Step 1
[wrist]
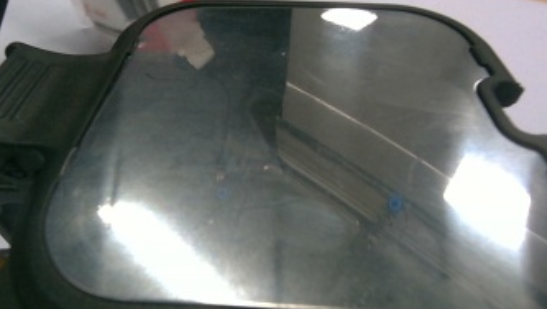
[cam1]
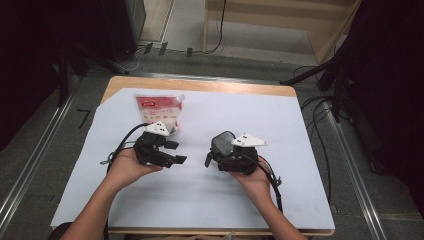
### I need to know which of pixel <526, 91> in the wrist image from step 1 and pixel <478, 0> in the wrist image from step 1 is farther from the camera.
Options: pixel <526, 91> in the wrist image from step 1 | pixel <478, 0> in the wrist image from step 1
pixel <478, 0> in the wrist image from step 1

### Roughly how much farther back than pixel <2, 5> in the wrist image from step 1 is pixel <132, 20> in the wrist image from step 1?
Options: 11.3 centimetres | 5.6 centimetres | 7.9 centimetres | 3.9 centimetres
7.9 centimetres

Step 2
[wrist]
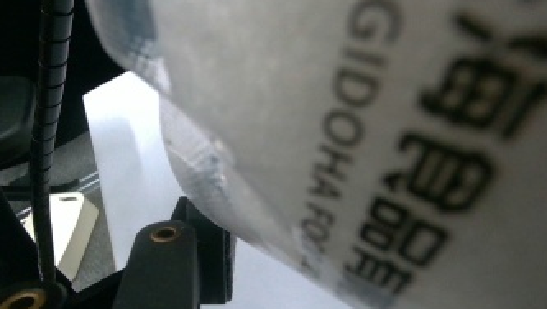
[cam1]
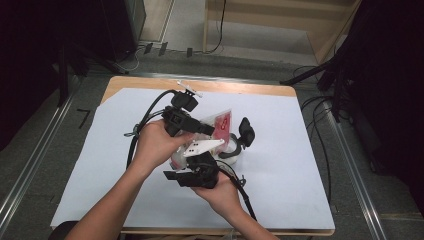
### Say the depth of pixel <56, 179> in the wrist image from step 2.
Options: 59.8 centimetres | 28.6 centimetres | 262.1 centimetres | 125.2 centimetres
125.2 centimetres

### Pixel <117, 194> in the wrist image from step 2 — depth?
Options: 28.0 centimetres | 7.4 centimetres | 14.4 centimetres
28.0 centimetres

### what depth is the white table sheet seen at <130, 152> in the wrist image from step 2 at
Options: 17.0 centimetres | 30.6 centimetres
30.6 centimetres

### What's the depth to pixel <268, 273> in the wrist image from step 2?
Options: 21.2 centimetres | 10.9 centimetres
21.2 centimetres

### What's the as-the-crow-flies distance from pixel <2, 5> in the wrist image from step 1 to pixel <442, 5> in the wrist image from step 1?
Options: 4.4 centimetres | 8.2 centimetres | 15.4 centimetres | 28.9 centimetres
28.9 centimetres

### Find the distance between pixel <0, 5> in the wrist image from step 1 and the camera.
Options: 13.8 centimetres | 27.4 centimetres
13.8 centimetres

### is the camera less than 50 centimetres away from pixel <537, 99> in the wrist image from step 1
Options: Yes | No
Yes

